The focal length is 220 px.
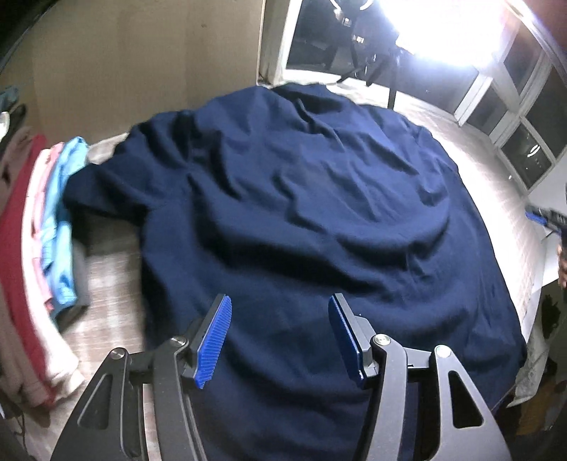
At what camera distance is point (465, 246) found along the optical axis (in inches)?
9.18

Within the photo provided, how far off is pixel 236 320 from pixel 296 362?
0.054 m

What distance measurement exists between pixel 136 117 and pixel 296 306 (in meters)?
0.343

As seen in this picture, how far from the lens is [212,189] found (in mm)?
199

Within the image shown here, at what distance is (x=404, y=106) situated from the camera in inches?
18.39

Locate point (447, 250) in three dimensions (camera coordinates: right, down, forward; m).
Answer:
(0.213, 0.016, 0.222)

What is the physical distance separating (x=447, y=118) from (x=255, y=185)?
33.95 inches

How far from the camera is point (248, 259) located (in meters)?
0.175

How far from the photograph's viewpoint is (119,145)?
184 millimetres

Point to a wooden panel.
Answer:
[142, 64]

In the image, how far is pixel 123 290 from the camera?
5.87 inches

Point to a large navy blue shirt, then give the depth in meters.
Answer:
[301,220], 0.202 meters

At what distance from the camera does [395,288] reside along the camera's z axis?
0.187 m

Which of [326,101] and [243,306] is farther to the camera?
[326,101]

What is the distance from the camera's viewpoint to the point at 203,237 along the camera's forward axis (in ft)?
0.571

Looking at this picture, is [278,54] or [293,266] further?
[278,54]

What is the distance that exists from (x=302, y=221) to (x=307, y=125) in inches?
6.45

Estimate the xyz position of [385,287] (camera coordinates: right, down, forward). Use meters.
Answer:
(0.097, 0.046, 0.186)

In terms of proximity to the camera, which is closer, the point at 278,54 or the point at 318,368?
the point at 318,368
